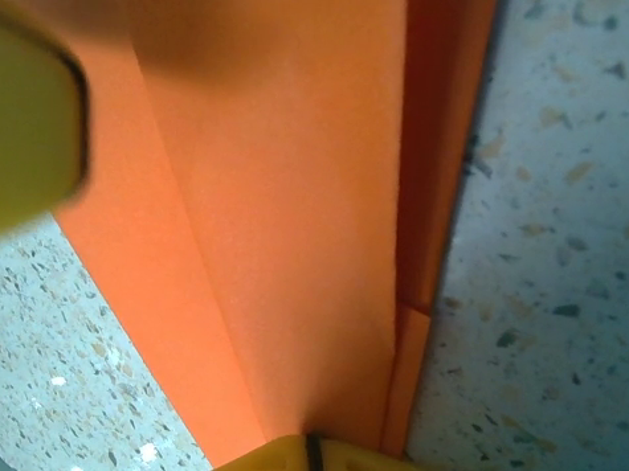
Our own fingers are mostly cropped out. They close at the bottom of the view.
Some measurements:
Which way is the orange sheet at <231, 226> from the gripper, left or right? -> left
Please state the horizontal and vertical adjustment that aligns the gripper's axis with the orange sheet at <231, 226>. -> 0.6 in left / 1.7 in up
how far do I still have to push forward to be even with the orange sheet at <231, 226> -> about 0.3 in
